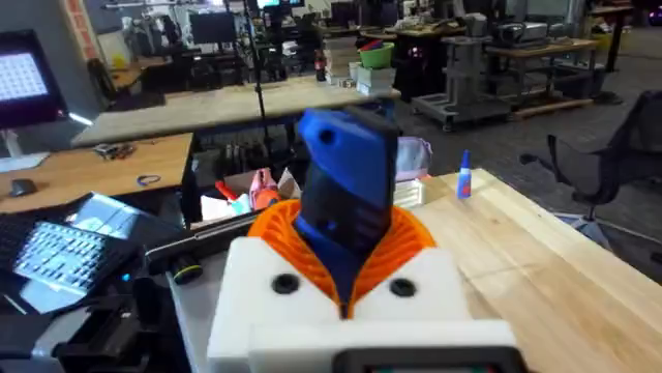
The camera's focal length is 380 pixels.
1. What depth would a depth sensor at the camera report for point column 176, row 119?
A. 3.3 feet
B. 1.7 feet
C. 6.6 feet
C.
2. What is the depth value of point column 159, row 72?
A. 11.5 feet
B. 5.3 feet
A.
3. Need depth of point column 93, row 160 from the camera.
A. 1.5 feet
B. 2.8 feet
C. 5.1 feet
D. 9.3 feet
C.
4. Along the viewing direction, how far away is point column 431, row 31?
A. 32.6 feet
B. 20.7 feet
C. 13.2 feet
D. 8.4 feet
C.
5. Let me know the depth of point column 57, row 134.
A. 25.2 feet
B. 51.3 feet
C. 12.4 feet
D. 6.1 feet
D.
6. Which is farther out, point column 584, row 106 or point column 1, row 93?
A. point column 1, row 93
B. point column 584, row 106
B.
